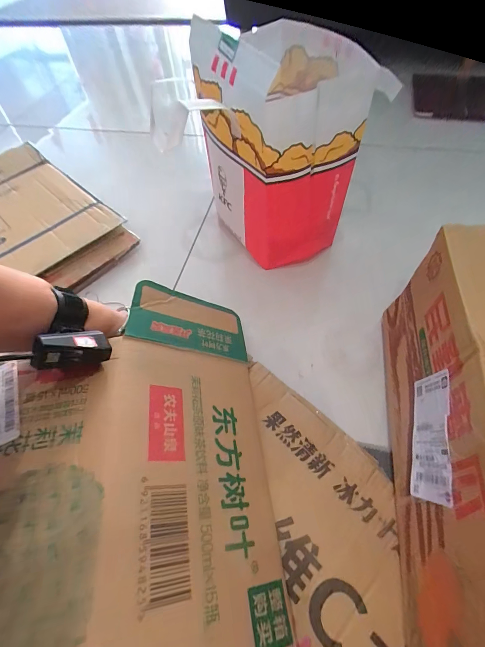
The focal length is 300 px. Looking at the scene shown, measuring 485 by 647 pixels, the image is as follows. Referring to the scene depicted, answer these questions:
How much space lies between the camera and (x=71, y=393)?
0.330 metres

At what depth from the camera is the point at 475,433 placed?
0.254 metres

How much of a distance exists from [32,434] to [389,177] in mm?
829

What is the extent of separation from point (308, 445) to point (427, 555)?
0.159 meters

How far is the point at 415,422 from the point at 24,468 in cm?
42.0

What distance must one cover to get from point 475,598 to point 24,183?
1046 mm

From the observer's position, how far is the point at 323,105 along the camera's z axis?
0.398 m

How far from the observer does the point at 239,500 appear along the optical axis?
13.26 inches

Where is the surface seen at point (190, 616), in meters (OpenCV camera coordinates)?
(-0.043, 0.241, 0.250)

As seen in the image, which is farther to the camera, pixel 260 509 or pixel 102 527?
pixel 260 509

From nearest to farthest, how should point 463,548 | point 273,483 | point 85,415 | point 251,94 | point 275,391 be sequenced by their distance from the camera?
point 463,548, point 85,415, point 273,483, point 275,391, point 251,94

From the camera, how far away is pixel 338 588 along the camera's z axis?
324 mm

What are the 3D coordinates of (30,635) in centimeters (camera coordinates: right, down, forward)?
(-15.2, 22.3, 21.7)

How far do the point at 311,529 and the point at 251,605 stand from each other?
103 millimetres

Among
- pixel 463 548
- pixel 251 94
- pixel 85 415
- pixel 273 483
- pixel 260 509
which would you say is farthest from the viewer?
pixel 251 94

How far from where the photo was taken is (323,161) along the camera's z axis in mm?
446

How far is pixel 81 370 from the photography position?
1.123ft

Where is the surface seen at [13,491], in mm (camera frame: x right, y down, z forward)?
(-207, 152, 275)

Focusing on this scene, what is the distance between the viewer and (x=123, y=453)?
0.977 ft

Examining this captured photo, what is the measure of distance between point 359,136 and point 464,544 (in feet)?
1.622

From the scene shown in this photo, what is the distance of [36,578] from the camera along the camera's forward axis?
0.237 m

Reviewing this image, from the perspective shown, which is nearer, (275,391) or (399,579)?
(399,579)

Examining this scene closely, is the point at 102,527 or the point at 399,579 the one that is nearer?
the point at 102,527
